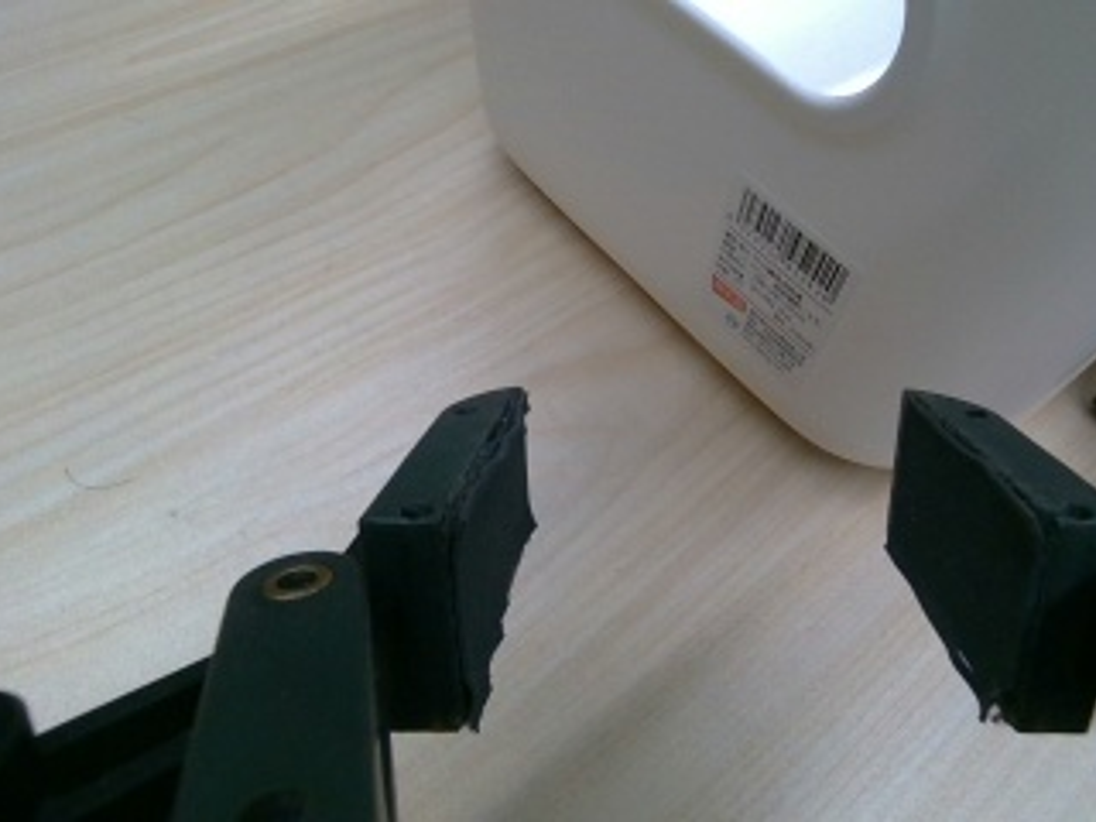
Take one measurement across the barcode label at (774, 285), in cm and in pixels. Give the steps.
Real size ≈ 2.6 cm
Opposite edges: (724, 242), (826, 329)
Size in pixels = √((826 − 724)² + (329 − 242)²) = 134 px
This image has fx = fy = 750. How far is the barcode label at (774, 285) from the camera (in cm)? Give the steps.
Depth = focal length × real size / size in pixels = 750 × 2.6 / 134 = 14.6 cm
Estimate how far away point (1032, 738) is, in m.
0.151
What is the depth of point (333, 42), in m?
0.237
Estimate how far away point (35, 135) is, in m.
0.204
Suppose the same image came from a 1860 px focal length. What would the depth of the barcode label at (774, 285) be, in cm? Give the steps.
Depth = focal length × real size / size in pixels = 1860 × 2.6 / 134 = 36.1 cm
